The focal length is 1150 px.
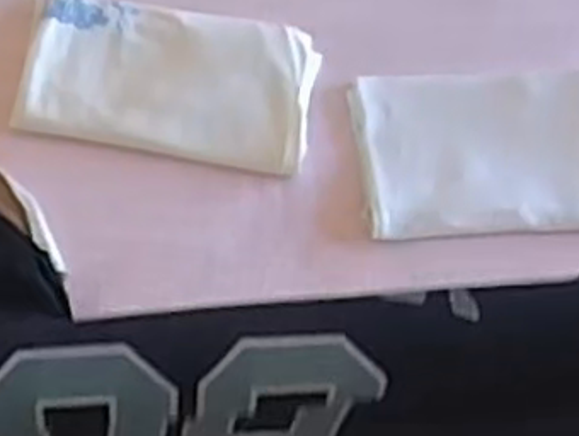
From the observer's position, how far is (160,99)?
1001mm

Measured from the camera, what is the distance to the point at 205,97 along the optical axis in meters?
1.001

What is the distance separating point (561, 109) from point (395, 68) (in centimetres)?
14.9

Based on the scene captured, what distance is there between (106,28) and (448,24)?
0.313 metres

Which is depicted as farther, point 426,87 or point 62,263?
point 426,87

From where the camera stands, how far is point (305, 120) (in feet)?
3.295

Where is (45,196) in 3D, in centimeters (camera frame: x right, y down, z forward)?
(-20.6, -1.8, 95.8)

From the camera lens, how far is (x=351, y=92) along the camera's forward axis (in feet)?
3.408

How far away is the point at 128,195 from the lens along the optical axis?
0.973m

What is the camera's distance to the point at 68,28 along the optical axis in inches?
39.54

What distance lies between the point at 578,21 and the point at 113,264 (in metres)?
0.485

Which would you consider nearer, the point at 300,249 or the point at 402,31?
the point at 300,249

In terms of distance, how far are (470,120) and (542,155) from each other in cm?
6.7

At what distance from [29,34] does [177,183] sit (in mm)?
188

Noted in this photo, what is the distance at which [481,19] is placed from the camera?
106.9 cm

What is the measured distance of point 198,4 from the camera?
3.608ft

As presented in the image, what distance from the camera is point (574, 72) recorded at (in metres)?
1.044

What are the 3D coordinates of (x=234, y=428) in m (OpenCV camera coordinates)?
(-0.021, 0.081, 0.442)

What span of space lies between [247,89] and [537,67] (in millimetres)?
261

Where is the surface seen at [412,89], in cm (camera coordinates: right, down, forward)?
(10.9, -11.4, 102.9)
